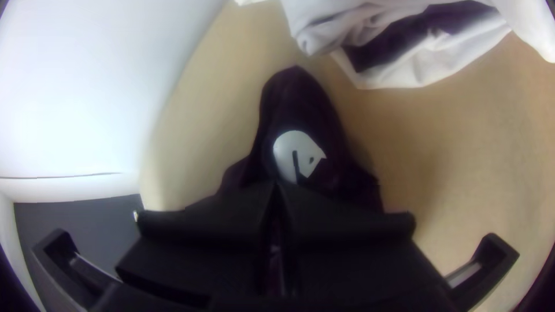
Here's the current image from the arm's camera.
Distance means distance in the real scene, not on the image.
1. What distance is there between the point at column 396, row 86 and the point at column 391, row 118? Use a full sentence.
distance from the point at column 396, row 86 to the point at column 391, row 118 is roughly 2.7 cm
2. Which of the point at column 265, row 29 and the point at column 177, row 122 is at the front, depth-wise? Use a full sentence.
Depth-wise, of the point at column 265, row 29 and the point at column 177, row 122, the nearer is the point at column 265, row 29.
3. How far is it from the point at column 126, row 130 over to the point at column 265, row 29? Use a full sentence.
The vector from the point at column 126, row 130 to the point at column 265, row 29 has a length of 77.2 cm.
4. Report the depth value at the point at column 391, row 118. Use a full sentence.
The range from the camera to the point at column 391, row 118 is 14.7 cm.
